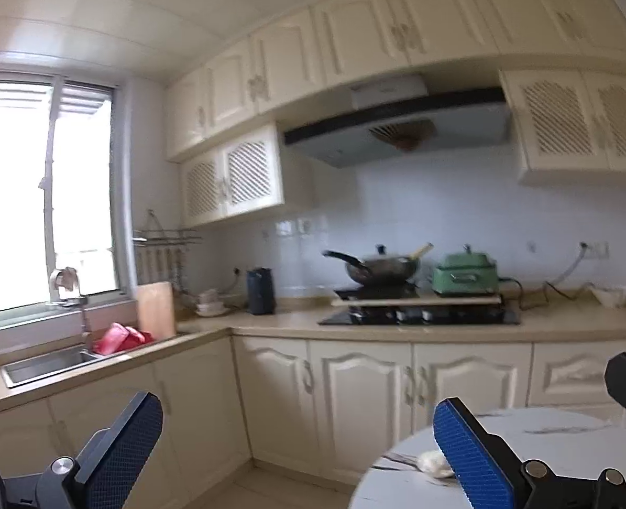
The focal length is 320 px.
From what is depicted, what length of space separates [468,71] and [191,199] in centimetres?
170.3

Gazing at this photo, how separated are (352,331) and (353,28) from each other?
1418 millimetres

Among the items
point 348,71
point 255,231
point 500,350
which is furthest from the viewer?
point 255,231

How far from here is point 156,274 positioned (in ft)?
6.072

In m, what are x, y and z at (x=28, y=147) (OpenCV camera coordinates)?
(-1.556, -0.695, 1.353)

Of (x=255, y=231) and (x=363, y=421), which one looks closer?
(x=363, y=421)

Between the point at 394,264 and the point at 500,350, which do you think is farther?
the point at 394,264

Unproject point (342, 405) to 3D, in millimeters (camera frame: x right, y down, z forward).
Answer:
(129, 612, 1291)

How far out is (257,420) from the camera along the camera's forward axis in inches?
59.25

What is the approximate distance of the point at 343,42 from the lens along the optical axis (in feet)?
4.683

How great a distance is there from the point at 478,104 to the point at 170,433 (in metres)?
1.800

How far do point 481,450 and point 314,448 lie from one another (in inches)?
59.76

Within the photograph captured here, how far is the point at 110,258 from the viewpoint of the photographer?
1.726 m

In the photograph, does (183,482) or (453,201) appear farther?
(453,201)

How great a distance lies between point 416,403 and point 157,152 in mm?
2021

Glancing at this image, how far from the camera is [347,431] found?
4.214 feet

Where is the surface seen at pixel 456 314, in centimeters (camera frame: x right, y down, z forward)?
(52.5, 20.1, 115.2)

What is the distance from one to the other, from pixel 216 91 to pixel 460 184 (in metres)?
1.445

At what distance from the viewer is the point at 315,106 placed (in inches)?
64.88

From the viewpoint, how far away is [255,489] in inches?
50.63

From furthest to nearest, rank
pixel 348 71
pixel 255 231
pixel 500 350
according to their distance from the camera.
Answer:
pixel 255 231 → pixel 348 71 → pixel 500 350

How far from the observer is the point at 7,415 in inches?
23.40

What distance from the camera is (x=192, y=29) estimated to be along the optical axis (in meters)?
1.619
